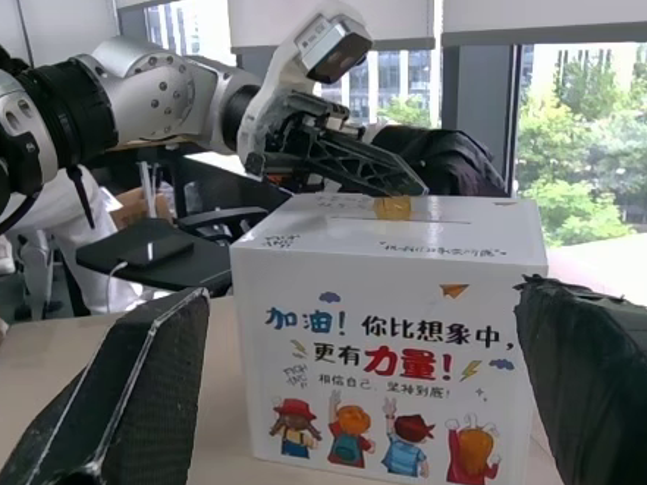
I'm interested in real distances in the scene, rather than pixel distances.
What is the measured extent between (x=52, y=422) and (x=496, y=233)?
0.288 meters

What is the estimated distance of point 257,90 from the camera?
0.407 m

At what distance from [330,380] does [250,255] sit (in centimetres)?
8.5

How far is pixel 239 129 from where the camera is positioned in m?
0.389

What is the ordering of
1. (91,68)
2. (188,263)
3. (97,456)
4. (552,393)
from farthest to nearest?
(188,263), (91,68), (552,393), (97,456)

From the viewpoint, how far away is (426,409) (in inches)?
12.42

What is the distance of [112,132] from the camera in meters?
0.356

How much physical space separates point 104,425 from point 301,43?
325 mm

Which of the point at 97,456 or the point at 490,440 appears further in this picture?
the point at 490,440

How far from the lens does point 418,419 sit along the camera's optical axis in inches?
12.53

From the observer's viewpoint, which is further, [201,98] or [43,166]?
[201,98]

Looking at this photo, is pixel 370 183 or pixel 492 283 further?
pixel 370 183

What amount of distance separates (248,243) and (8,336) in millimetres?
355

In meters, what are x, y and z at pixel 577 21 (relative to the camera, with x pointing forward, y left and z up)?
(0.761, -0.327, 0.285)

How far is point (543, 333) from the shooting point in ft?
0.307

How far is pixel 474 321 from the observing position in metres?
0.295

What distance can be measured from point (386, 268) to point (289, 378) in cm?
9.3

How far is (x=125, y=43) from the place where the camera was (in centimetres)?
37.3

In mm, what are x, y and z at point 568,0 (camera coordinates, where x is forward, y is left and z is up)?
(767, -318, 314)

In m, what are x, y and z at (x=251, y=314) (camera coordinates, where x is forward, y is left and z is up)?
(0.338, 0.042, -0.043)

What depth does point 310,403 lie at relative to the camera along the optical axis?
340mm

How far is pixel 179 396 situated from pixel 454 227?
0.271 metres

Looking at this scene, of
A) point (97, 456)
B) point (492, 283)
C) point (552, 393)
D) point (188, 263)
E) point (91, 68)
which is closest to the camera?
point (97, 456)
